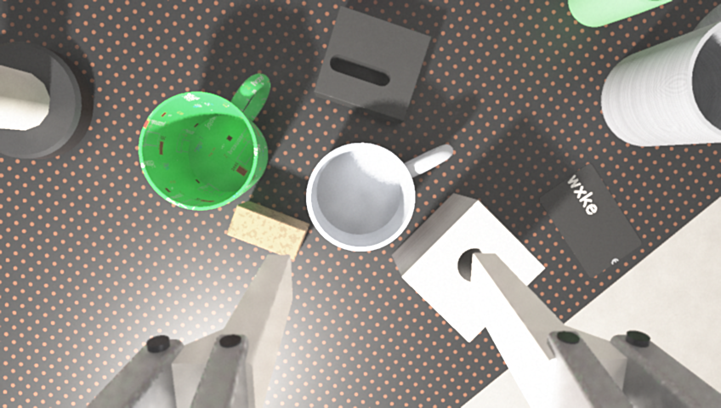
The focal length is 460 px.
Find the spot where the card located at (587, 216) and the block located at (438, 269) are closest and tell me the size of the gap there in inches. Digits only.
2
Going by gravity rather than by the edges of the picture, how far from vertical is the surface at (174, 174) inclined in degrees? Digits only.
5
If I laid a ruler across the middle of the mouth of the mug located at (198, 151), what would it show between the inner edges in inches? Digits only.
3
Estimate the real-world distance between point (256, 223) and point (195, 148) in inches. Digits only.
3
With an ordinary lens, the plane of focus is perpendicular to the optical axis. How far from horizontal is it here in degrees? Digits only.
5
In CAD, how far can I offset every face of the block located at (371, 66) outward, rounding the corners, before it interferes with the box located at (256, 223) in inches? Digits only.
4
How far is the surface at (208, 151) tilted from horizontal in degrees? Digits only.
0
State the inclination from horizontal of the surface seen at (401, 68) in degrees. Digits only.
0
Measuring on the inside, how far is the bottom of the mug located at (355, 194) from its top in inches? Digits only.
2
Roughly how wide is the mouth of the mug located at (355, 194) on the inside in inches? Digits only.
3
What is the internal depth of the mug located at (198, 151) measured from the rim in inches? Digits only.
3
